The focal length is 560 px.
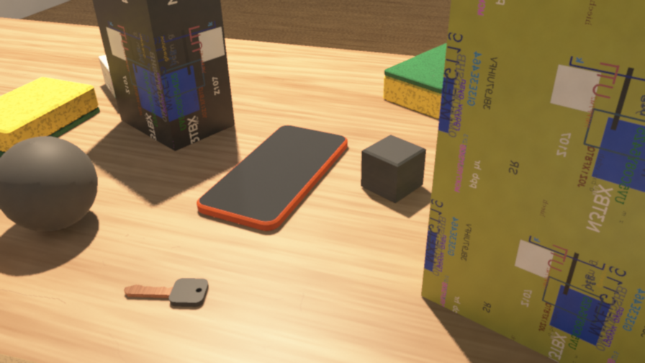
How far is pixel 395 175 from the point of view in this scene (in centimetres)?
40.6

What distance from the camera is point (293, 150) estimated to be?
475mm

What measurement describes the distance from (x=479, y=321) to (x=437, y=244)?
5.1cm

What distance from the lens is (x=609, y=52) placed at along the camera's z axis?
21.2 cm

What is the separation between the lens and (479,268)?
29.9 cm

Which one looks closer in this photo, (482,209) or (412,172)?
(482,209)

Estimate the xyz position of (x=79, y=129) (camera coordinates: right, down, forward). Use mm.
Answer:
(-234, -50, 536)

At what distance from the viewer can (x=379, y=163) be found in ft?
1.357

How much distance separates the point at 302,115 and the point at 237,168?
124 mm

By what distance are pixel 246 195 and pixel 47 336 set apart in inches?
6.40

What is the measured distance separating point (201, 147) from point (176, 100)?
0.161 feet

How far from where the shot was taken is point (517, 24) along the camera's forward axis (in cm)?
22.9

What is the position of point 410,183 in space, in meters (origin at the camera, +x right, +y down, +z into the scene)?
(0.067, 0.001, 0.423)

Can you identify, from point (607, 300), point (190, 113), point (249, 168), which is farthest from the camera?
point (190, 113)

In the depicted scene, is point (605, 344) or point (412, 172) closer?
point (605, 344)

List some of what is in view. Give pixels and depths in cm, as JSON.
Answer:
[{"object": "ball", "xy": [46, 184], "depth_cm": 36.1}, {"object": "key", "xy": [176, 293], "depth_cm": 33.9}, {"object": "phone", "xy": [273, 178], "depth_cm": 43.9}, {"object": "sponge", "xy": [44, 110], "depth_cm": 50.4}]

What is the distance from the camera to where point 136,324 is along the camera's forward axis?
0.323 m

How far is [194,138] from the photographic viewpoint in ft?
1.657
